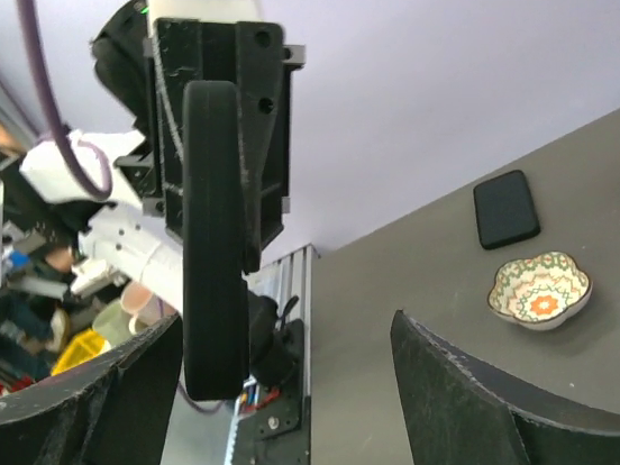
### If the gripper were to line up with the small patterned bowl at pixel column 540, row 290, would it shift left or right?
right

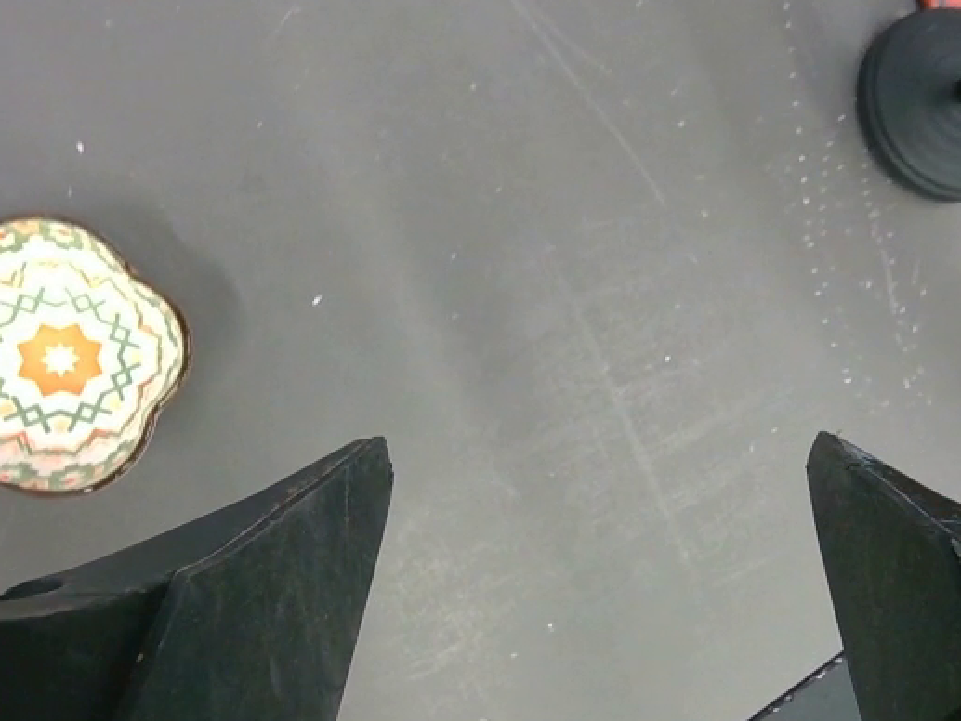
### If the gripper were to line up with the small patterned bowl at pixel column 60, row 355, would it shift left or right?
left

